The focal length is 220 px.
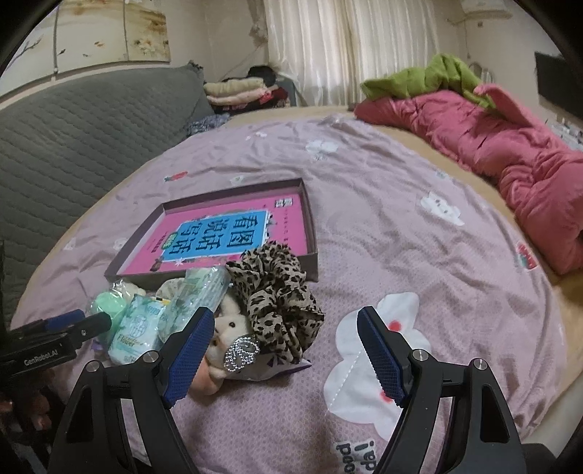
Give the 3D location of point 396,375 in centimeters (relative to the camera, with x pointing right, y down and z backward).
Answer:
(3.9, 4.5, -6.5)

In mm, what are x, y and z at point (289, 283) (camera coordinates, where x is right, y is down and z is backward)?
(1, 24, -165)

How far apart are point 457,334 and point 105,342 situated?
1.207 ft

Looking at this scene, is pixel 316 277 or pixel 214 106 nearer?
pixel 316 277

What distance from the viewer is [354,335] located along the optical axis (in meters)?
0.190

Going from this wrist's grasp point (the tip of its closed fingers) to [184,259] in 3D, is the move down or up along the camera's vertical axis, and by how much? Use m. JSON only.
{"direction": "up", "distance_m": 0.024}

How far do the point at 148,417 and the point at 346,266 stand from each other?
0.785 feet

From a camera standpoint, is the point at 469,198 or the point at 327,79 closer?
the point at 469,198

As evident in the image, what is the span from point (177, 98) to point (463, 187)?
1577 mm

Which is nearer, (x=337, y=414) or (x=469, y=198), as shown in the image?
(x=337, y=414)

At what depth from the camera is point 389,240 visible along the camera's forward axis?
28.7cm

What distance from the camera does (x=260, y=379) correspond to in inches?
6.74

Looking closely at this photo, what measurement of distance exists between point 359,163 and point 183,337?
51.8cm

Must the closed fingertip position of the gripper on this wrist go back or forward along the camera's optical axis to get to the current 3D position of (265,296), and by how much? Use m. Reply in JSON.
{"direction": "forward", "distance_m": 0.033}

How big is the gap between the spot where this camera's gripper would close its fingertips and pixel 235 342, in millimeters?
48

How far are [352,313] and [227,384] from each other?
134 mm

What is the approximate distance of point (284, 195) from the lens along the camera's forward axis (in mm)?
417

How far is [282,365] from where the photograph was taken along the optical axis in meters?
0.171

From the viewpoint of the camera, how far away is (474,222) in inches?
11.16

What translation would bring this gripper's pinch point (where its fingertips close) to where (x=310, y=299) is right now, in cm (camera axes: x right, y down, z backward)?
(1.6, 0.0, -3.5)

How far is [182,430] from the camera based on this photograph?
0.429 ft

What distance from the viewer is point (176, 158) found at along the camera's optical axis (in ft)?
2.371

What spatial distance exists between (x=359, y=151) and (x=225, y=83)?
5.469 ft

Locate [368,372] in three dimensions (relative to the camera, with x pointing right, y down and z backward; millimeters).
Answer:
(69, 104, -162)

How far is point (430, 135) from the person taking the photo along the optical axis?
2.070ft

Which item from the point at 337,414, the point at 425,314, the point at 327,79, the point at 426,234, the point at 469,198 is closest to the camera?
the point at 337,414

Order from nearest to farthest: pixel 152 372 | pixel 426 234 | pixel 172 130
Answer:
1. pixel 152 372
2. pixel 426 234
3. pixel 172 130
